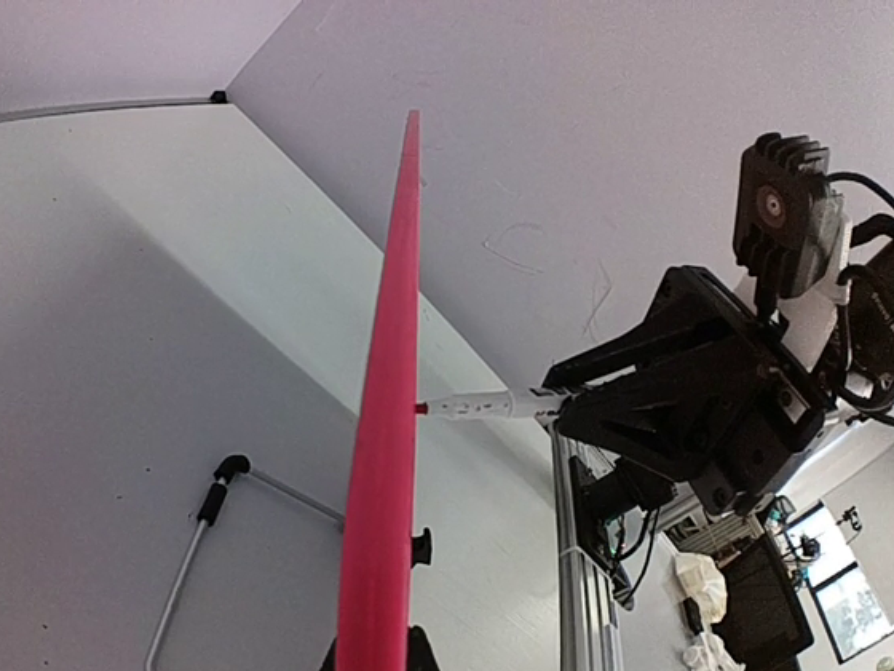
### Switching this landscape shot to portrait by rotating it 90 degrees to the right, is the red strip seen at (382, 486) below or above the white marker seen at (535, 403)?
Above.

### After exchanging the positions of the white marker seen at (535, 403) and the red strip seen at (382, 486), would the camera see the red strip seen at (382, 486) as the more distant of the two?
Yes.

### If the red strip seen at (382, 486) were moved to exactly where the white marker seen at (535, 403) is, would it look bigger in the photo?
No.

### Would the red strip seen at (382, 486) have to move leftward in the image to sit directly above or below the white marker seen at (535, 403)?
No.

